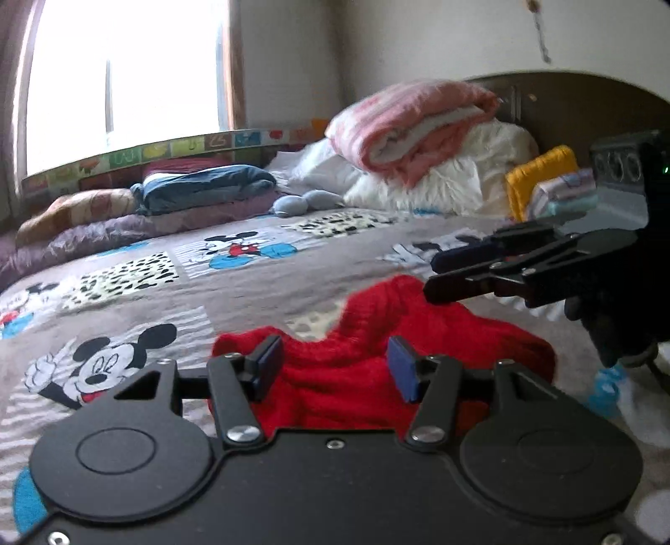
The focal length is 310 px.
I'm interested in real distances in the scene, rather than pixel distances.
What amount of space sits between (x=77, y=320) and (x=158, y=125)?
141.4 cm

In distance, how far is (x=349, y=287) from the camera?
434 millimetres

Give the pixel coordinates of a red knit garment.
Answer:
(344, 377)

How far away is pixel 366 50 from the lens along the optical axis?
5.228 ft

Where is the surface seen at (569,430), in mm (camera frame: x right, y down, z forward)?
(54, 37, 50)

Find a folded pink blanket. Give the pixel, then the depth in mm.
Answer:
(419,126), 918 mm

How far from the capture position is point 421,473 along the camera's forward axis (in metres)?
0.05

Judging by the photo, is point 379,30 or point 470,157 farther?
point 379,30

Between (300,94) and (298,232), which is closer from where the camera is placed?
(298,232)

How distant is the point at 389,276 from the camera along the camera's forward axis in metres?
0.46

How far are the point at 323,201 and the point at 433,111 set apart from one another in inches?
19.77

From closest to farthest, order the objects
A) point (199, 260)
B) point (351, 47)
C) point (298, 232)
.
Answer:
point (199, 260) < point (298, 232) < point (351, 47)

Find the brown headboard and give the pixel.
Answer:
(586, 109)

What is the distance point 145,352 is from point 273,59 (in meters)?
1.84

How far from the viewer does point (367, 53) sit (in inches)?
62.92

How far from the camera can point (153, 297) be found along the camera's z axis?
44.6cm

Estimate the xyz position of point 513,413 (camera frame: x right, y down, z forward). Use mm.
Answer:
(42, 35, 61)

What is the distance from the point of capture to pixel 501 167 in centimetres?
79.9

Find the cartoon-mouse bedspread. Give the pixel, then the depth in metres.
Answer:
(168,302), 0.423 metres

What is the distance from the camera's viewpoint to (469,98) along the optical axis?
924 mm

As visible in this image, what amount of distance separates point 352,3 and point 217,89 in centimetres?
107.1
